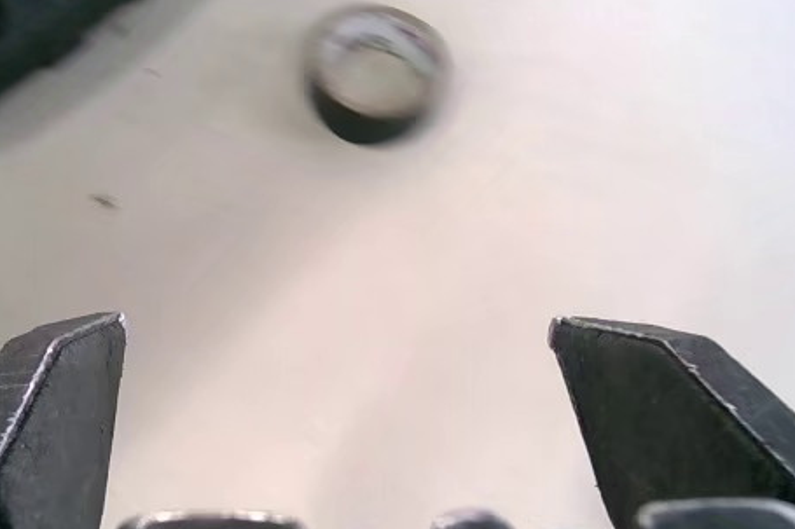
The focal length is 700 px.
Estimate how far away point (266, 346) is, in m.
0.207
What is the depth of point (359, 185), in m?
0.235
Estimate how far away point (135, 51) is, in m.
0.252
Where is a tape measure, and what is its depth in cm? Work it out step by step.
Position in the image: (376, 61)
Endpoints: (306, 75), (444, 75)
Apparent size = 444 - 306 = 138 px
Physical size ≈ 5.0 cm
Distance = focal length · physical size / apparent size = 700 · 5.0 / 138 = 25.4 cm
